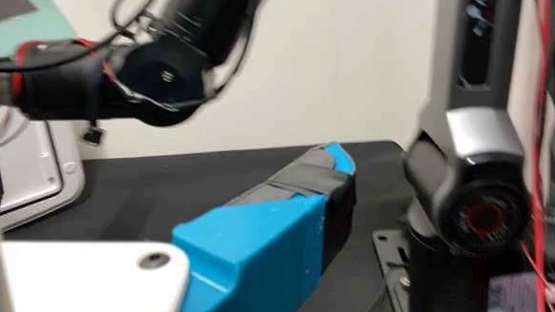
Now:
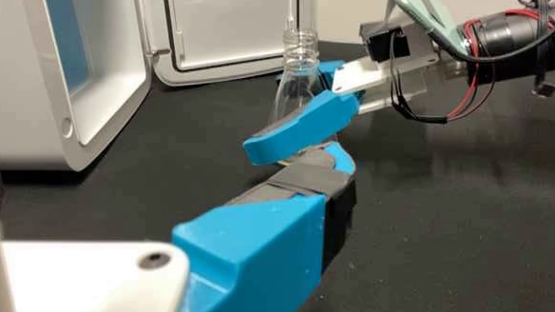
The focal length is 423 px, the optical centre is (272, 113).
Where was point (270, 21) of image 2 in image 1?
[14, 163]
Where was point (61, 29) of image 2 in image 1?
out of view
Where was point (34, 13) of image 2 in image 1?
out of view
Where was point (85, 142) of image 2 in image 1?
out of view
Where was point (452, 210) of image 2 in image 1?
out of view
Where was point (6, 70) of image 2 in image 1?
out of view
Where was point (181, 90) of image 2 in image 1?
out of view
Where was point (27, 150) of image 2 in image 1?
out of view
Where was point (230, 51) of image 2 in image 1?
out of view
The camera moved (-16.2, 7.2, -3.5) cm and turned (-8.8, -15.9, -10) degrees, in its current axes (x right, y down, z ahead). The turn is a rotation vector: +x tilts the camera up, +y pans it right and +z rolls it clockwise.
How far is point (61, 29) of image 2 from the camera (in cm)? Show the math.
In image 1: out of view, so can't triangulate
Depth by eye ~ 50.4 cm
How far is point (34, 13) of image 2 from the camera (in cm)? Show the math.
In image 1: out of view, so can't triangulate
Depth by eye ~ 31.7 cm
